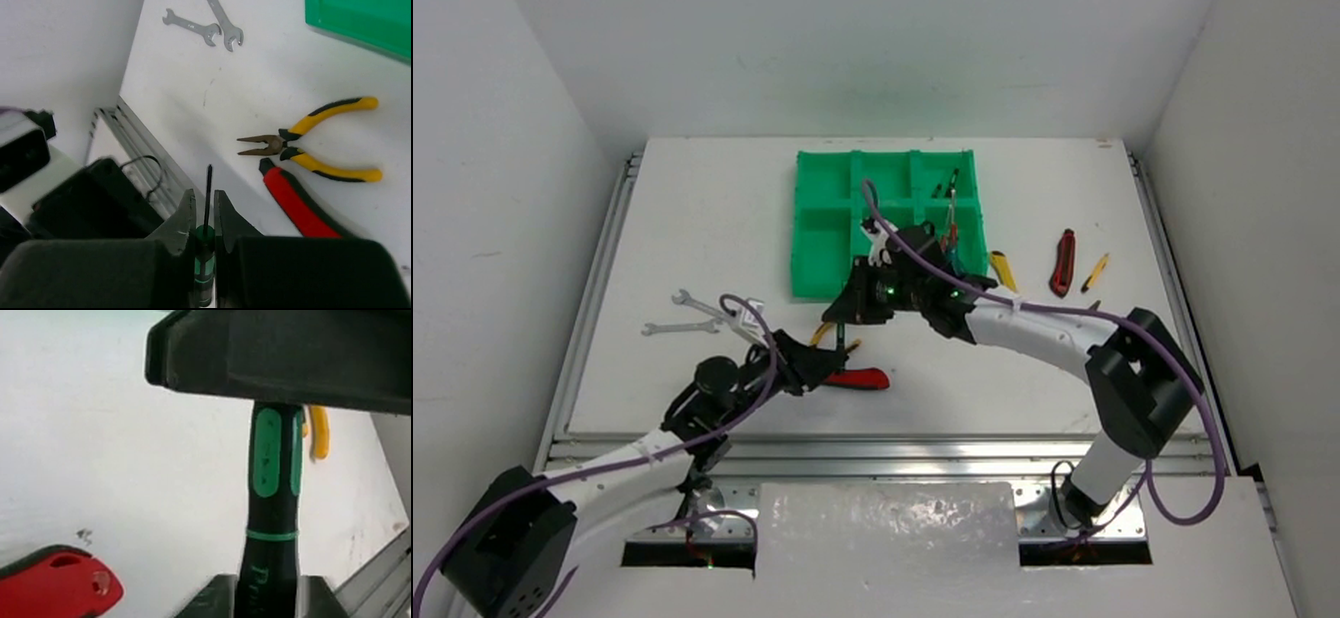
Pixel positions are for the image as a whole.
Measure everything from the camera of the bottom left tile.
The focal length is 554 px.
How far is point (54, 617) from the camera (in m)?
0.232
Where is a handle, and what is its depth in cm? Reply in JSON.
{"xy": [269, 547], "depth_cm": 12.8}
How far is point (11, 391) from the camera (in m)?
0.271
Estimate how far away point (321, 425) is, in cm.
56.3
